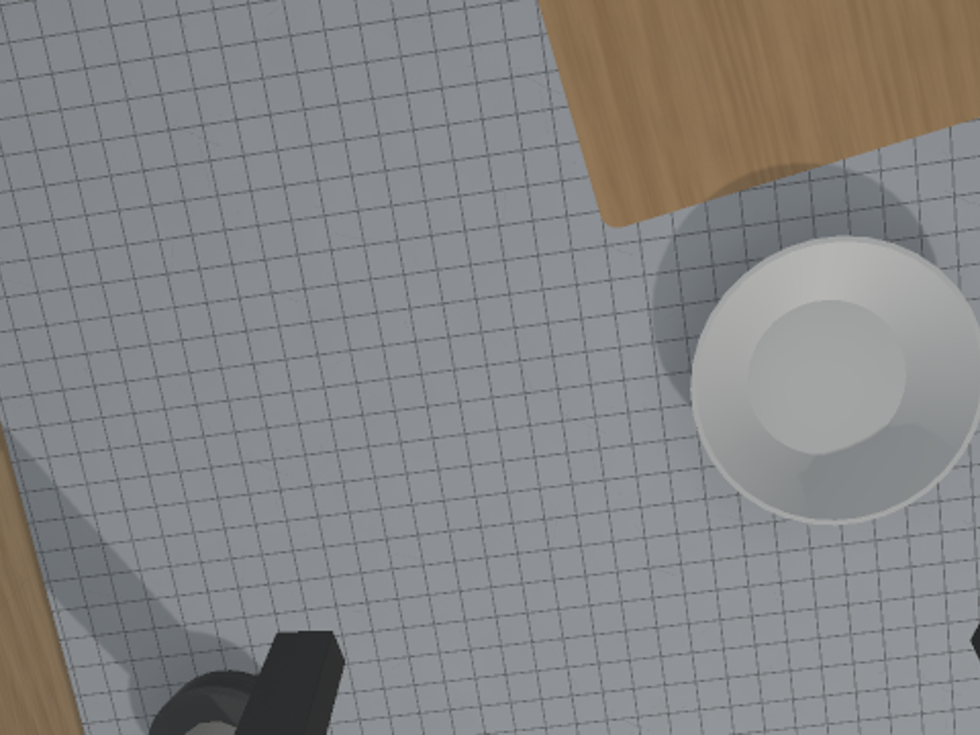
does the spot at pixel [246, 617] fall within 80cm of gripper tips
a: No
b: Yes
b
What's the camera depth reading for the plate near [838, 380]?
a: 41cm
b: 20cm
a
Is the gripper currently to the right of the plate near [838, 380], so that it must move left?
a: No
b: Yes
a
